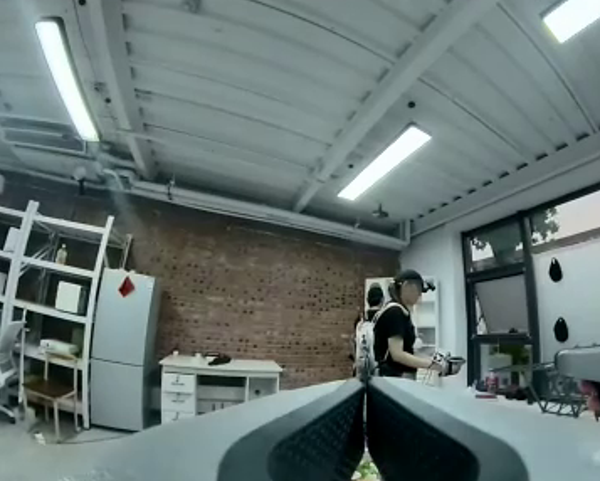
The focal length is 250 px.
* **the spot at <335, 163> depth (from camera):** 2480 mm
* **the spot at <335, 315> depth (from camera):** 3633 mm
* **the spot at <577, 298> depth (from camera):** 1611 mm
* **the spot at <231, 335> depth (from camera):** 3155 mm
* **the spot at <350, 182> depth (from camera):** 2453 mm
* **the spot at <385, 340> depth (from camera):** 1496 mm
